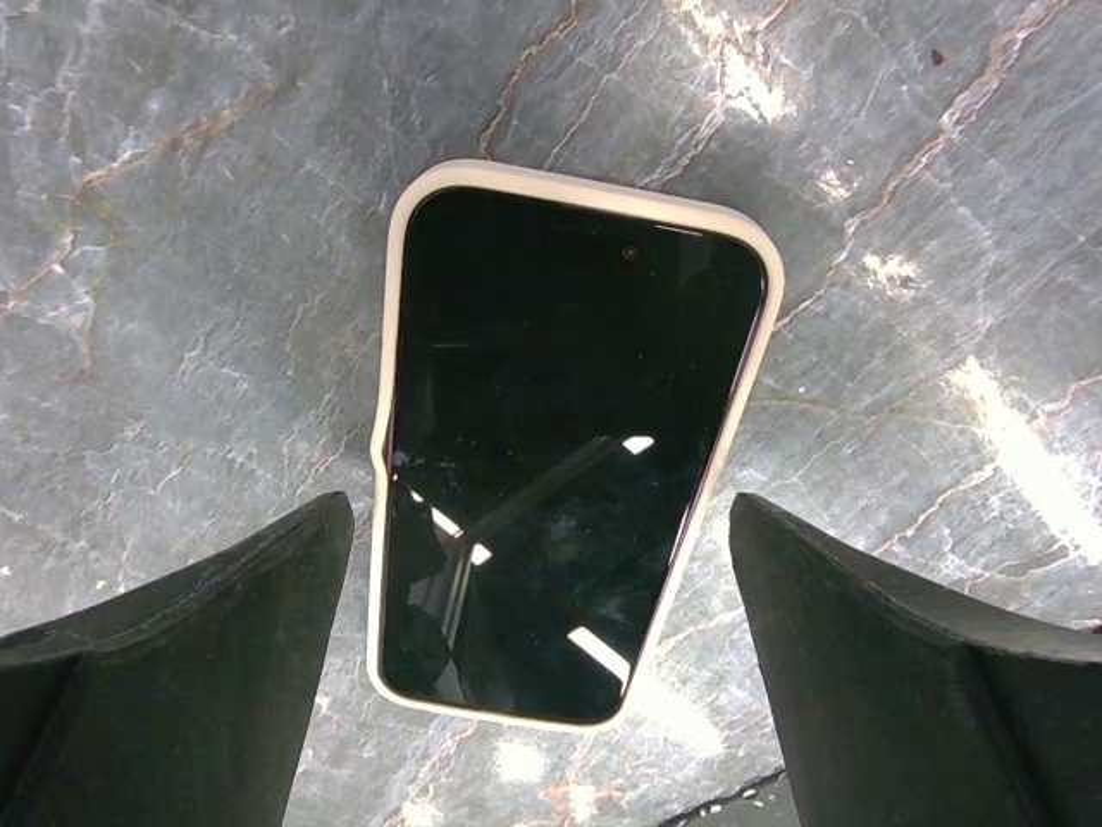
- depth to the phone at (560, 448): 15 cm
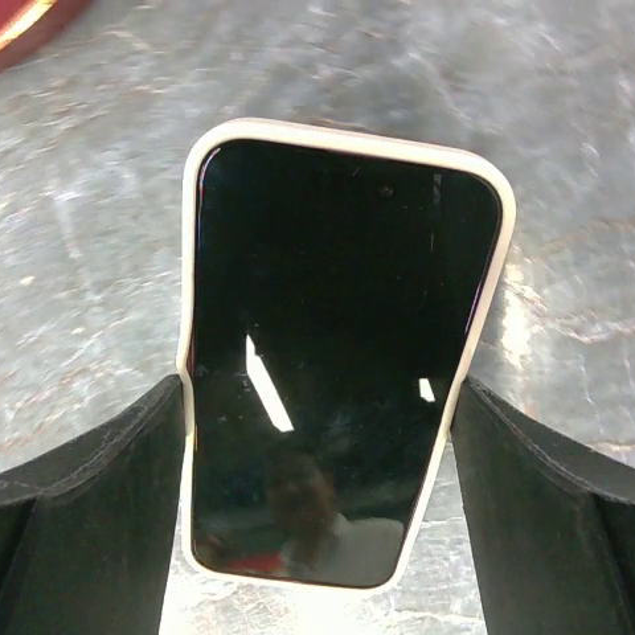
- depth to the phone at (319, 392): 14 cm
